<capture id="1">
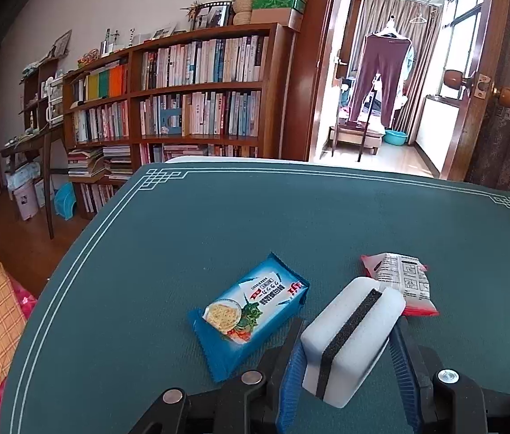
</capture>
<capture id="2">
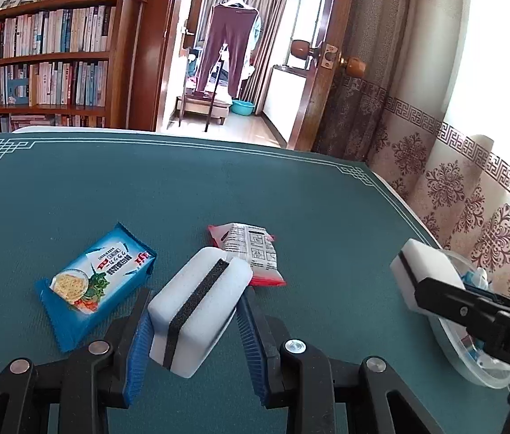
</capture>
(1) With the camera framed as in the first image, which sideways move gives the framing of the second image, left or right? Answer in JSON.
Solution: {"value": "right"}
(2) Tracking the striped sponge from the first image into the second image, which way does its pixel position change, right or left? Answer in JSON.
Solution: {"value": "left"}
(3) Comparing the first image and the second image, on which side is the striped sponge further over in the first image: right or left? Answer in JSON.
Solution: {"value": "right"}
